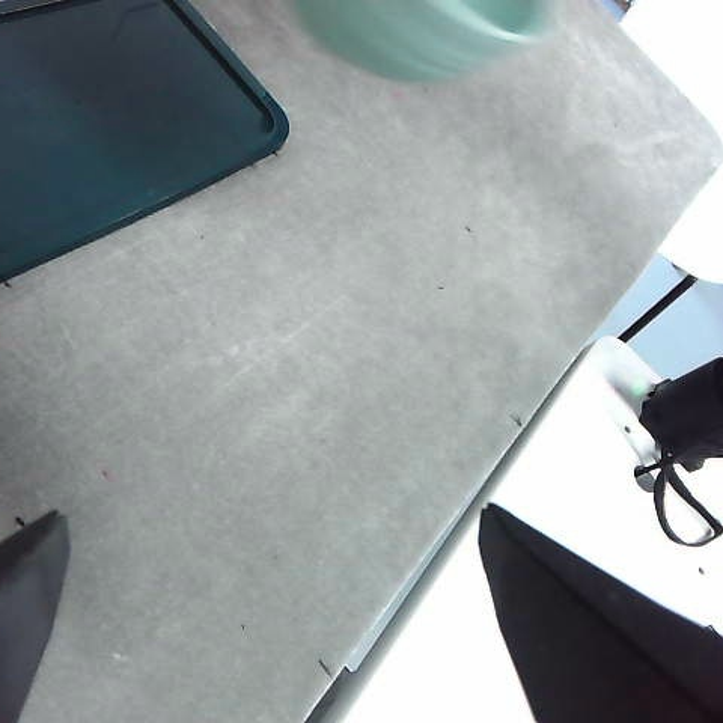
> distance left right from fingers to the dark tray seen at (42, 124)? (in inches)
Left by 5.4 inches
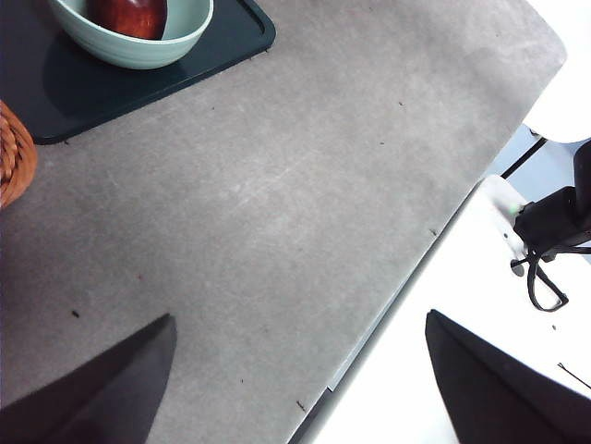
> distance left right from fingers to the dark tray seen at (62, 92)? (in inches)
Left by 6.9 inches
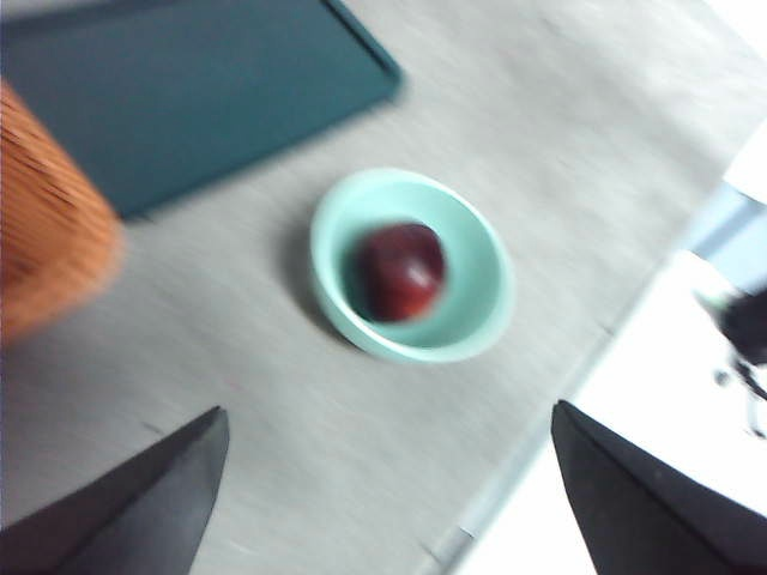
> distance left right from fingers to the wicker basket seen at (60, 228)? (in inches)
Left by 5.9 inches
